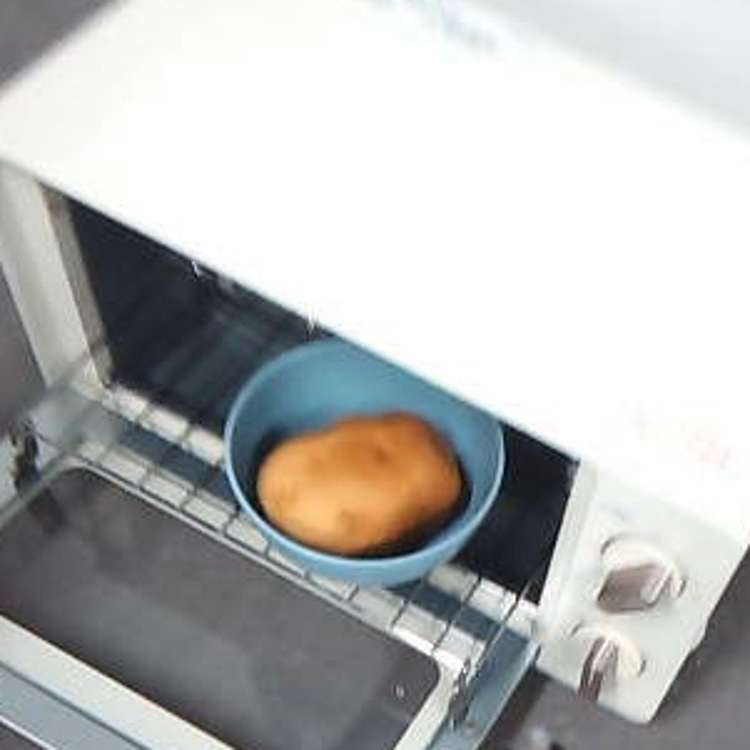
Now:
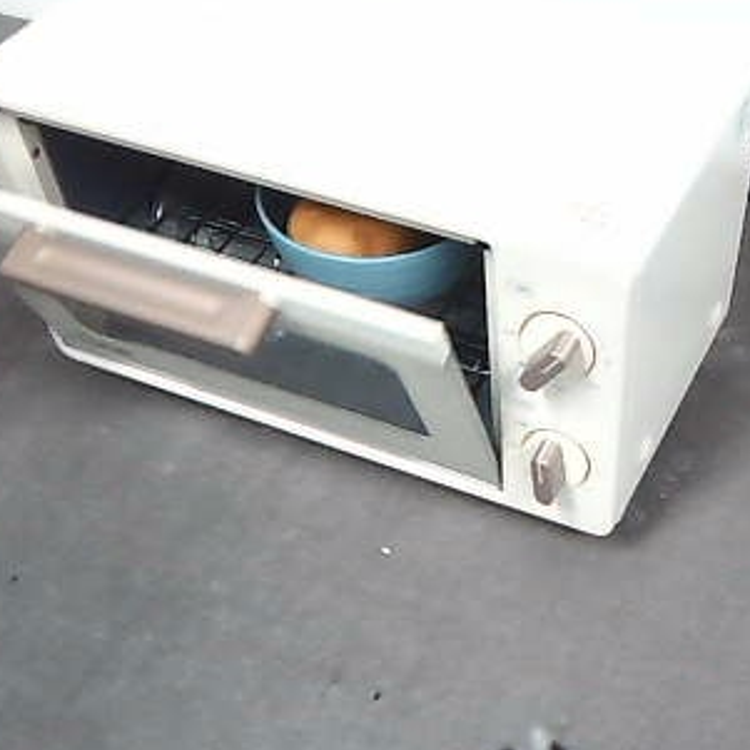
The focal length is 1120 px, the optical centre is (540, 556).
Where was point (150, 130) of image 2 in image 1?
[206, 251]
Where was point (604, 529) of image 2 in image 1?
[645, 716]
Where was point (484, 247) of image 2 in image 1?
[575, 464]
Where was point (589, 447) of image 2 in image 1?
[649, 650]
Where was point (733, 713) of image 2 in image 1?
out of view
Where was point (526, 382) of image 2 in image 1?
[602, 604]
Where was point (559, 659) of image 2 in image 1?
out of view
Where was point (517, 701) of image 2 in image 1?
out of view
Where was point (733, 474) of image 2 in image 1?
out of view
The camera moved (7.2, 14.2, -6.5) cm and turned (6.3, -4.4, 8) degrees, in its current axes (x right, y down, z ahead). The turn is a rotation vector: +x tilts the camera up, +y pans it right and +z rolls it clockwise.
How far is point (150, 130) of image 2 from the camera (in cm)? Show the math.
Same point in image 1: (206, 251)
Lens distortion: small
Corrected for the turn = (206, 251) rotated by (-6.3, 4.4, -8) degrees = (275, 426)
Parallax in y = 426 − 130 = 296 px
Pixels from centre = 426 − 556 = -130 px
Depth = (focal length × move down − pixels from centre × move ahead) ÷ parallax = (1120 × 14.2 − (-130) × (-6.5)) ÷ 296 = (15904 − 845) ÷ 296 = 15059 ÷ 296 = 50.9 cm
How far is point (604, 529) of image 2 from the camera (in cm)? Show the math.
Same point in image 1: (645, 716)
Lens distortion: small
Corrected for the turn = (645, 716) rotated by (-6.3, 4.4, -8) degrees = (766, 823)
Parallax in y = 823 − 529 = 294 px
Pixels from centre = 823 − 556 = 267 px
Depth = (focal length × move down − pixels from centre × move ahead) ÷ parallax = (1120 × 14.2 − 267 × (-6.5)) ÷ 294 = (15904 − (-1735.5)) ÷ 294 = 17639.5 ÷ 294 = 60.0 cm
